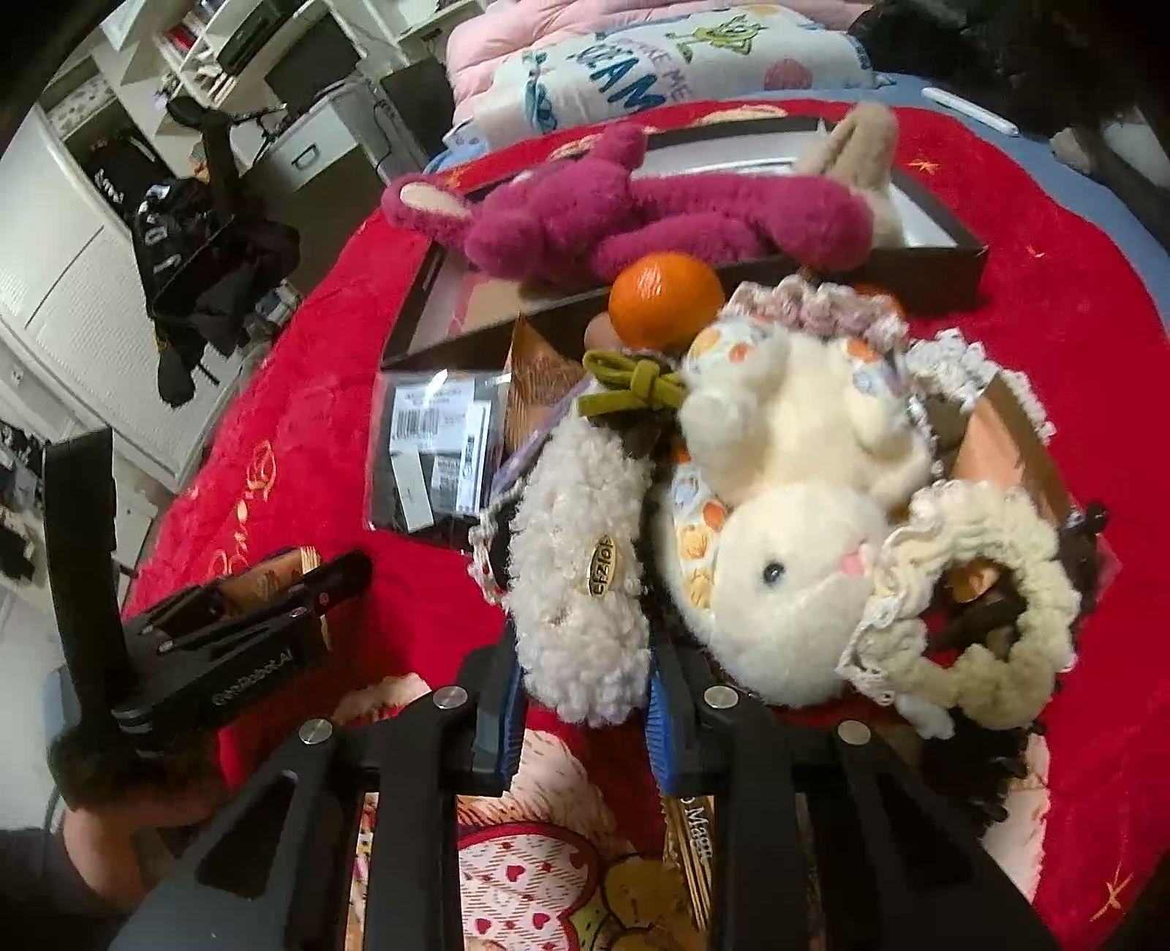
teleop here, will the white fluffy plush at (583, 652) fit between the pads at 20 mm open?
no
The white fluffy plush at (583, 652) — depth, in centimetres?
about 9 cm
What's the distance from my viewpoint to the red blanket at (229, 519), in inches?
about 10 in
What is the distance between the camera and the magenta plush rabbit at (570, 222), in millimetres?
about 192 mm
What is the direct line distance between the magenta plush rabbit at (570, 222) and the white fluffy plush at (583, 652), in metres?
about 0.20 m
